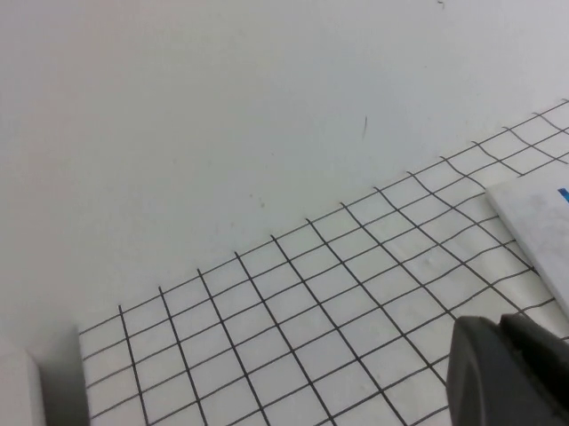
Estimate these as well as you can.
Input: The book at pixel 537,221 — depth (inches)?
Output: 21.9
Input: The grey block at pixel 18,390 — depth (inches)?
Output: 22.3
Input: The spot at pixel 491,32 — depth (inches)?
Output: 24.3
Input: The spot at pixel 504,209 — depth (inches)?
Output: 23.0
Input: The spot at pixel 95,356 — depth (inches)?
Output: 22.5
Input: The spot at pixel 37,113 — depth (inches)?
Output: 18.2
